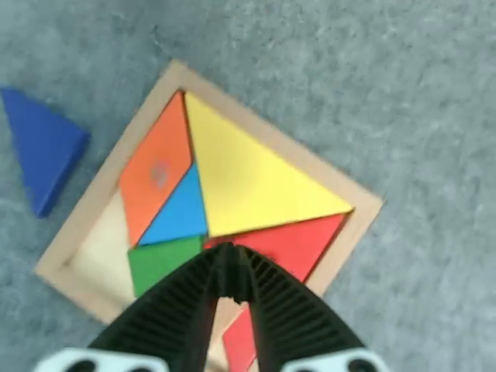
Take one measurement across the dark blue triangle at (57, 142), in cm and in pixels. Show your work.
True span ≈ 3.5 cm
Edges: (17, 153), (89, 135)
Span in the image = √((89 - 17)² + (153 - 135)²) = 74 px
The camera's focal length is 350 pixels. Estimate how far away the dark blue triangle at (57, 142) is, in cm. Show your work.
Distance = focal length · true span / span in the image = 350 · 3.5 / 74 = 16.6 cm
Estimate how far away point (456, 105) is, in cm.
17.4
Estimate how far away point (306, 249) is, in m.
0.165
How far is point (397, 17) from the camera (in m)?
0.175
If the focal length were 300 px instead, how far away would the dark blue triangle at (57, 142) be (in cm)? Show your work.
Distance = focal length · true span / span in the image = 300 · 3.5 / 74 = 14.2 cm
